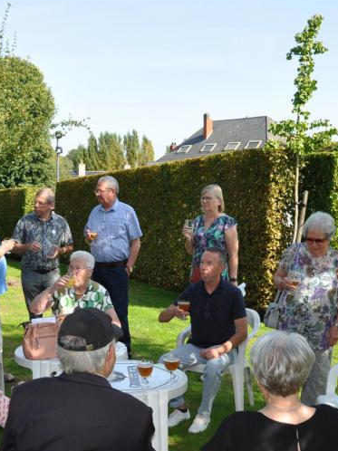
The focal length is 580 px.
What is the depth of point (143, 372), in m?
3.650
